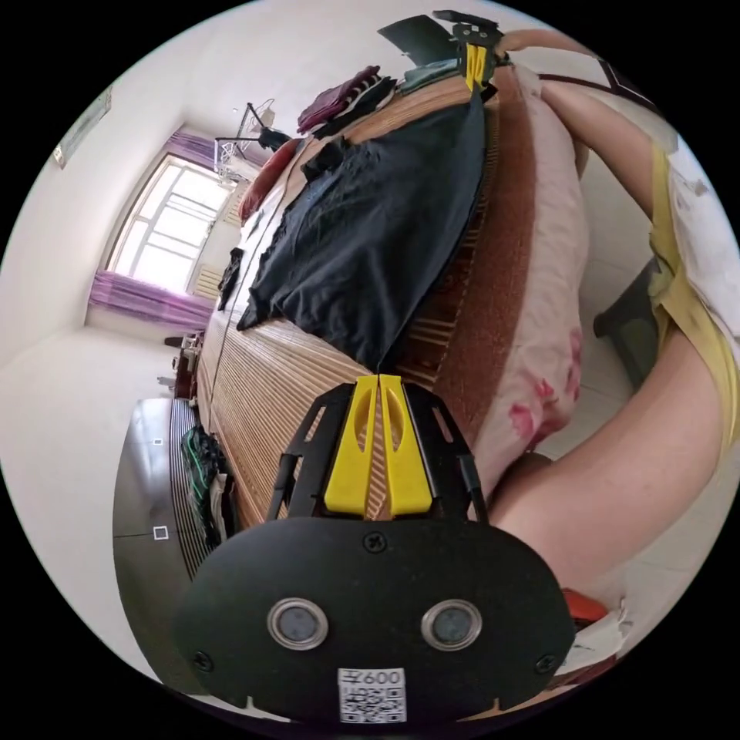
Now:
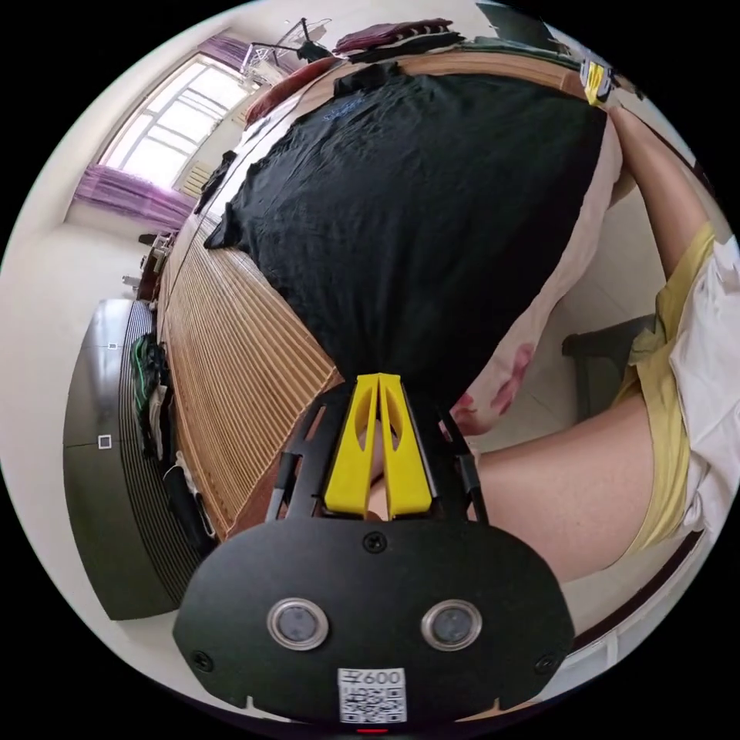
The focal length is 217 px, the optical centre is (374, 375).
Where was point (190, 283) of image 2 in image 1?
[234, 372]
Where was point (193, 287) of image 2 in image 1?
[239, 375]
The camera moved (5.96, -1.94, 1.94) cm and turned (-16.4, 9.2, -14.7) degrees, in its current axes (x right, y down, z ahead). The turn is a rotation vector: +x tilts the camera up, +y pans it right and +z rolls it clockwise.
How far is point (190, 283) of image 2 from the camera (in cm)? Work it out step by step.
In image 1: (234, 372)
Lens distortion: too large to triangulate
Estimated depth ≈ 53.4 cm
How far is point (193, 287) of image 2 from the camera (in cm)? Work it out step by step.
In image 1: (239, 375)
Lens distortion: too large to triangulate
Estimated depth ≈ 51.0 cm
